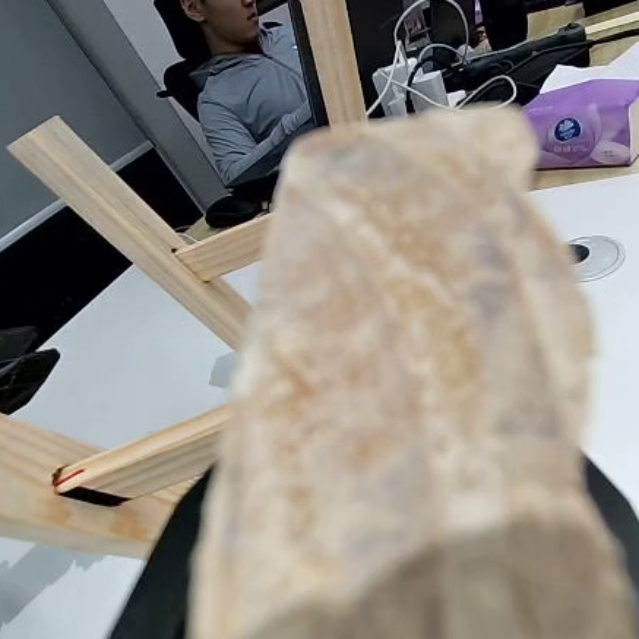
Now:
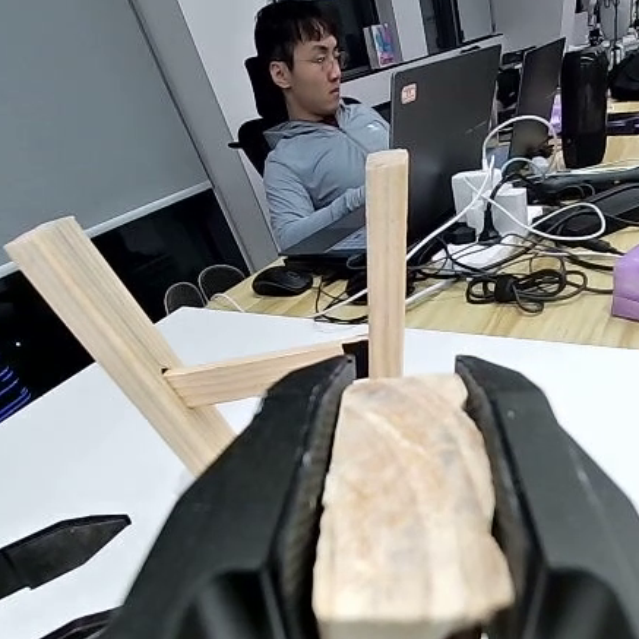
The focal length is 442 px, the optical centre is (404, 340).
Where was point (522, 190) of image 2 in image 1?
[436, 73]
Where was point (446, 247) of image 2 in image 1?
hidden
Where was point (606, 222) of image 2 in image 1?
[518, 90]
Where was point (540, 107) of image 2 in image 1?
out of view
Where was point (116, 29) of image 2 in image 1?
out of view
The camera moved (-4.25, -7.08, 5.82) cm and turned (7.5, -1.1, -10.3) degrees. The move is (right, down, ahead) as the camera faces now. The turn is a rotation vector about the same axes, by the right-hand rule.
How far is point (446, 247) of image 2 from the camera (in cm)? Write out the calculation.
Match in image 1: hidden, so can't triangulate
Depth by eye ≈ 63.1 cm
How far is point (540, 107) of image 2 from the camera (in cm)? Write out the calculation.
Match in image 1: out of view, so can't triangulate
Depth by eye ≈ 90.3 cm
